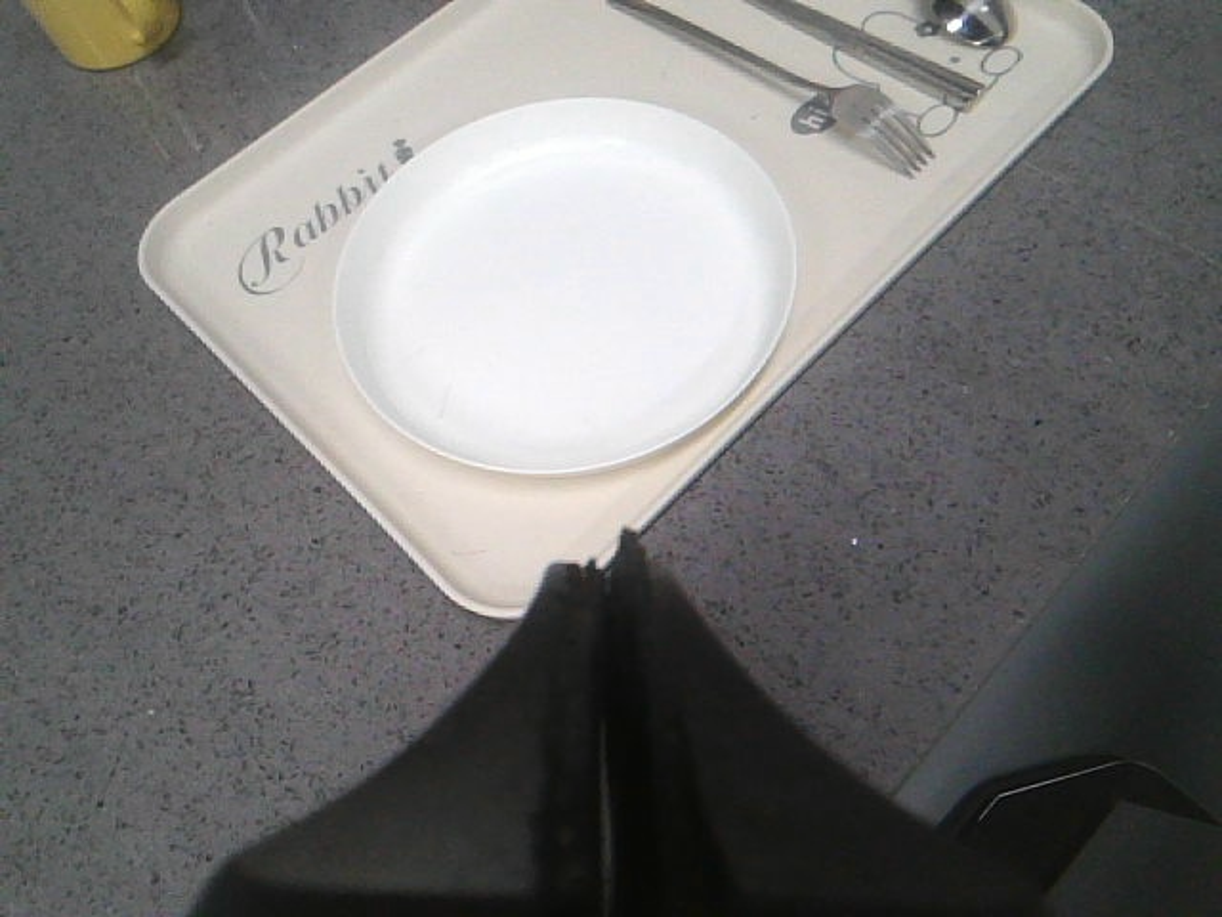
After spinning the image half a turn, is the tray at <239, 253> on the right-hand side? yes
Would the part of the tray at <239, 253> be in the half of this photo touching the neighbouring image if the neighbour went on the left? yes
